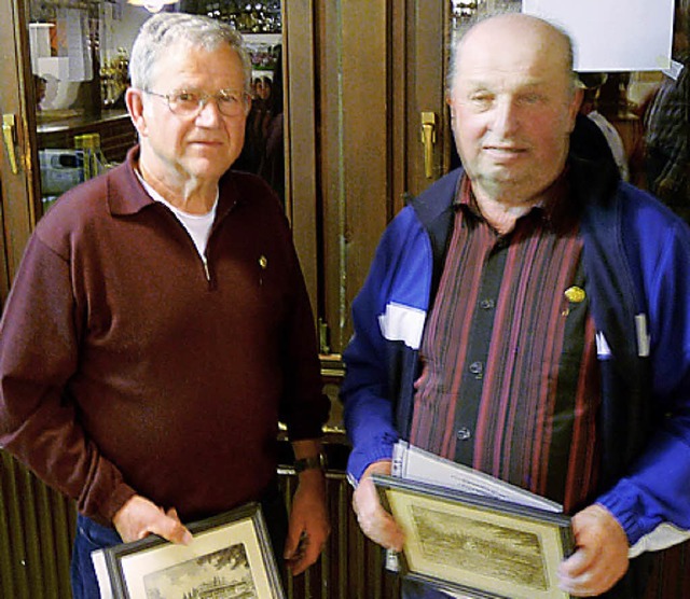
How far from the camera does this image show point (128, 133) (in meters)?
2.02

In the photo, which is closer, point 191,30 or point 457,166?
point 191,30

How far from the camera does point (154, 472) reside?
145cm

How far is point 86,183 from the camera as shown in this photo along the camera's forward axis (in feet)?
4.79

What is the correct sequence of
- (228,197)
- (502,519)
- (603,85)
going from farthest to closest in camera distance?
(603,85) → (228,197) → (502,519)

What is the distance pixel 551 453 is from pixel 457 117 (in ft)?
1.69

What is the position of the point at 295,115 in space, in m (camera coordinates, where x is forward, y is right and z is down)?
(1.94, -0.10, -0.39)

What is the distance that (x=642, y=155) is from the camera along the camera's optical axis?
1.84 meters

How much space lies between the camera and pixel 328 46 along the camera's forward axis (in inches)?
74.3

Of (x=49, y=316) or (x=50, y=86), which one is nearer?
(x=49, y=316)

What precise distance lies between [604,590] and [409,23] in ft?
3.74

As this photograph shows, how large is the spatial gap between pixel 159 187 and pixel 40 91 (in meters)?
0.79

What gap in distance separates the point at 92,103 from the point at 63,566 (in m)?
1.18

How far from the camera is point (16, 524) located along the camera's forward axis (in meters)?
2.35

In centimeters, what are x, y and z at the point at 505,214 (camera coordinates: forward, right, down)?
(139, 25, -13)

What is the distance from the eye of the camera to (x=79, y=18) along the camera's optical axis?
2.05 meters

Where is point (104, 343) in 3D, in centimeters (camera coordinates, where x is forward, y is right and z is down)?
(139, -37, 7)

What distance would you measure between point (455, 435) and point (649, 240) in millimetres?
405

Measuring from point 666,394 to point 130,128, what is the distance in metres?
1.26

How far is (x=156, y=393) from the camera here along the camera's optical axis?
4.65ft

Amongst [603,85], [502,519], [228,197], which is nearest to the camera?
[502,519]

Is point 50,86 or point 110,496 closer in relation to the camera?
point 110,496

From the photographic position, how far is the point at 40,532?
2.34 meters
